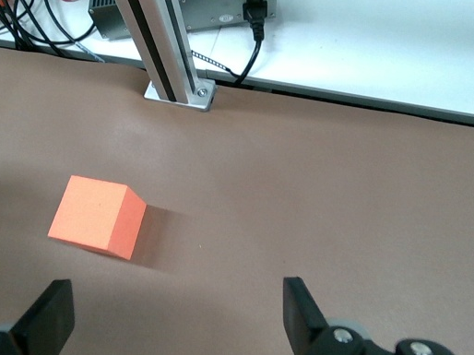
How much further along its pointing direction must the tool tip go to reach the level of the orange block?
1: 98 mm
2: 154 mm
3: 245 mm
2
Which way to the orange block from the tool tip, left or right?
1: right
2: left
2
